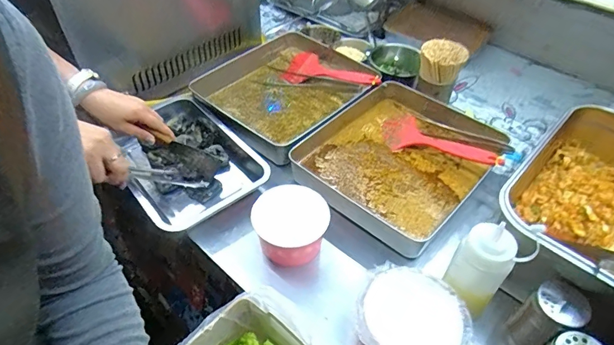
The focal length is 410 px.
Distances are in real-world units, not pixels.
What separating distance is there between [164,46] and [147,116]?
64.4cm

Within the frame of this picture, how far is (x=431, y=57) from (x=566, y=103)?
44.6 cm

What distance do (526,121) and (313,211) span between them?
600 millimetres

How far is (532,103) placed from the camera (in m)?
1.010

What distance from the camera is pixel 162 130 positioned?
714mm

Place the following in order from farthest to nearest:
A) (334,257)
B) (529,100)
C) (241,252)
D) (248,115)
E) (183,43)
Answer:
(183,43) > (529,100) > (248,115) > (241,252) > (334,257)

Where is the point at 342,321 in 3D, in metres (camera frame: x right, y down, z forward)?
(0.051, 0.213, 0.594)

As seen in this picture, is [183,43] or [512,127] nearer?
[512,127]

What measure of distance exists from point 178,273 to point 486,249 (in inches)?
23.49

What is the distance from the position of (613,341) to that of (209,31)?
1.163 meters

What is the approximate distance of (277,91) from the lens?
3.197 ft

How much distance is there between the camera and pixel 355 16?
4.065 feet

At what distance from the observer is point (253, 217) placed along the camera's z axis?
62.7 cm

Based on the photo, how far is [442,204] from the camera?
2.392ft

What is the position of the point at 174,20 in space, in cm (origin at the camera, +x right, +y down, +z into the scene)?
(-39.4, -45.3, 123.5)

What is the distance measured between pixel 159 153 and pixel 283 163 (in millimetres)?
239

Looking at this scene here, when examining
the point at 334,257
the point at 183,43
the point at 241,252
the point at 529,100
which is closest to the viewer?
the point at 334,257

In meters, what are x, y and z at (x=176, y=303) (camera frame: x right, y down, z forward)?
(-0.275, 0.276, 0.869)

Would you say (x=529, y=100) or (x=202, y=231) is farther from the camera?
(x=529, y=100)

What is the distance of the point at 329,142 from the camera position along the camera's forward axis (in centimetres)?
83.5

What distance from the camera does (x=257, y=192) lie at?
77.0 centimetres

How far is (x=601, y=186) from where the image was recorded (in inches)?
27.53
